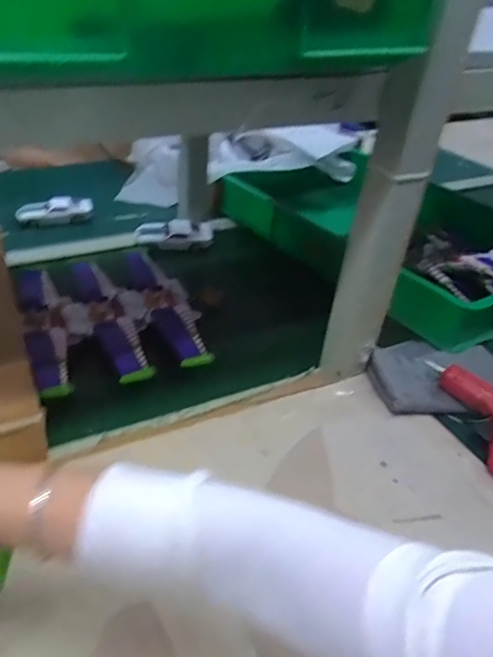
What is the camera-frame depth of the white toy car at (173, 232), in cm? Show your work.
Edge pixels: (134, 234), (213, 234)
Real size across the view: about 13.8 cm
Size in pixels = 213 - 134 = 79 px
Focal length: about 520 px
Depth = focal length * real size / size in pixels = 520 * 13.8 / 79 = 90.8 cm
